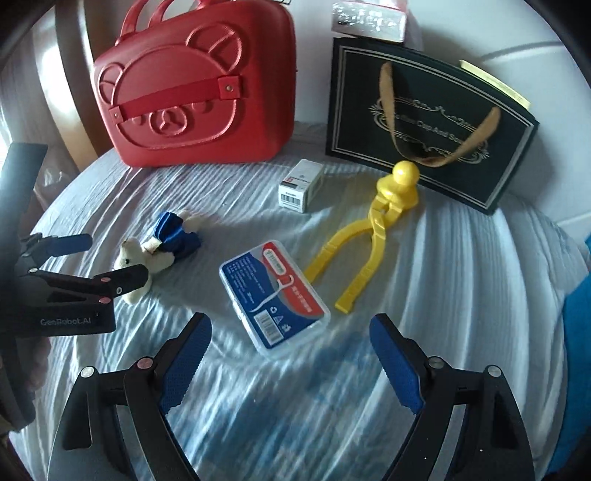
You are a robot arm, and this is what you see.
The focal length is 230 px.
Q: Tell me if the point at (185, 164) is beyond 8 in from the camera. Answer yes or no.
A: Yes.
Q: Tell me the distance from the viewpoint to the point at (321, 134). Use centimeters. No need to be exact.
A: 36 cm.
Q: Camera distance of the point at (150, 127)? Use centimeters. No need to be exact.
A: 23 cm.
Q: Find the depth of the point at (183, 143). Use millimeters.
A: 255 mm.
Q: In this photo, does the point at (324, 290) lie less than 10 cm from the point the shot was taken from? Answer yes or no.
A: No.
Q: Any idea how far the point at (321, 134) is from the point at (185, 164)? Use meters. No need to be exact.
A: 0.23 m.
